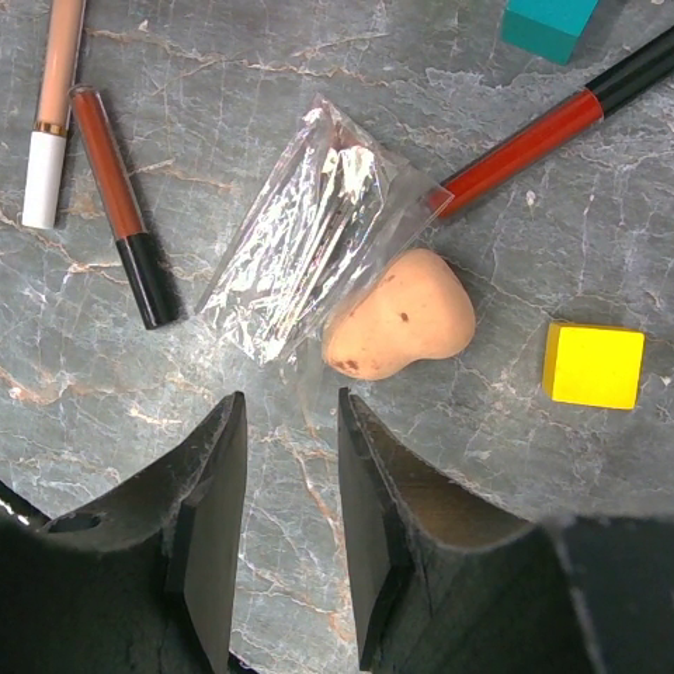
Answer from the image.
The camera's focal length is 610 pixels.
- With x growing to the right, is centre_x minus the white cap at (45,150)'s x greater than zero?
- Yes.
- Drawing a vertical line through the teal block at (542,28), how many of the white cap at (45,150) and the teal block at (542,28) lie strictly to its right in the picture: one or none?
- None.
- To make the teal block at (542,28) bump the black cap at (149,281) by a sideways shove, should the shove go rightward or leftward, as the camera sees it?
- Leftward.
- Where would you grab the black cap at (149,281), its left or right side, to pull it out toward the nearest side edge of the image?
- Left.
- With y measured upward from the image's bottom edge, is the y of the white cap at (45,150) less than the y of the teal block at (542,28)?
- Yes.
